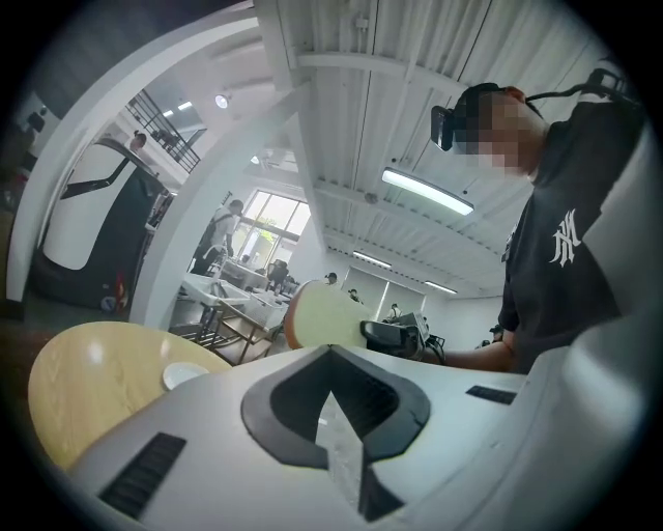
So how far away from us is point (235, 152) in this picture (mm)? 809mm
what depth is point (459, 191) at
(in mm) 1513mm
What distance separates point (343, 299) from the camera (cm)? 22.7cm
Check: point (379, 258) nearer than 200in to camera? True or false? true
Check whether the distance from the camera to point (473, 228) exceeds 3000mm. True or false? false
